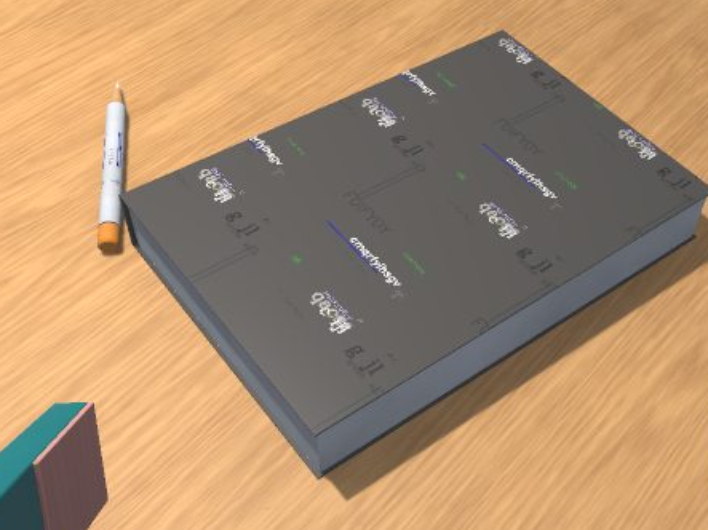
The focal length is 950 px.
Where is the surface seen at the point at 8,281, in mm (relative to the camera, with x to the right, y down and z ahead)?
(-146, 8, 422)

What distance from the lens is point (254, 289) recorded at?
0.38m

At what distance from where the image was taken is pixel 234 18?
0.55m

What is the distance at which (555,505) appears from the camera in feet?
1.14

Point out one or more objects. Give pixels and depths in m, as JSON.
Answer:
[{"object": "book", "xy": [409, 238], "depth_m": 0.394}, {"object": "pen", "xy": [112, 174], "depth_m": 0.452}]

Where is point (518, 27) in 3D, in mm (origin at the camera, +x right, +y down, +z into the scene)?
(96, -138, 549)

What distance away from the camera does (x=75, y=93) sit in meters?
0.51

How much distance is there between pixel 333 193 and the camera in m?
0.41

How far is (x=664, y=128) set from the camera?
490mm

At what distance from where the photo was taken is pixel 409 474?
14.02 inches

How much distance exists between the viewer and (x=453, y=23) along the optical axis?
21.69 inches
